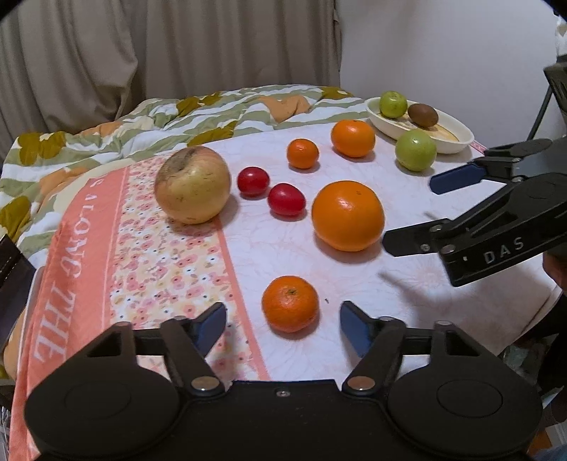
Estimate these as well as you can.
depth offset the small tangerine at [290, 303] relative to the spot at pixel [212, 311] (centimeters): 2.4
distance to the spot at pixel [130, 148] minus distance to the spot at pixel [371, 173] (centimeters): 46.5
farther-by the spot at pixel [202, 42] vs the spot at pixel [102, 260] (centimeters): 80.3
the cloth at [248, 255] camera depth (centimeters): 21.2
